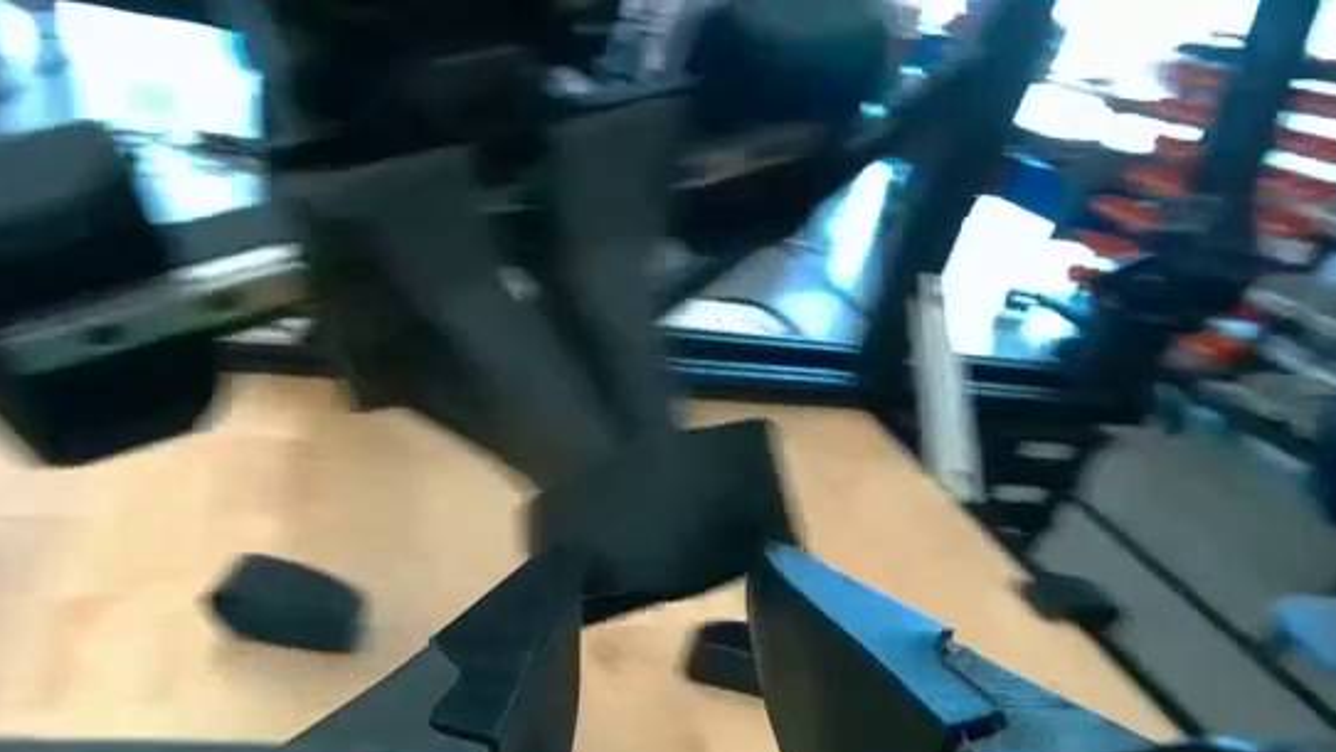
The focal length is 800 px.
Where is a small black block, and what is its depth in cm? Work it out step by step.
Pixel: (277, 602)
Edges: (217, 587), (361, 623)
Apparent size = √((361 − 217)² + (623 − 587)²) = 148 px
True size ≈ 5.3 cm
Depth = focal length × true size ÷ apparent size = 800 × 5.3 ÷ 148 = 28.6 cm
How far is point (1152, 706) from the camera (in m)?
0.368
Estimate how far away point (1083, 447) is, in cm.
63.9
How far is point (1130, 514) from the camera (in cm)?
219.2
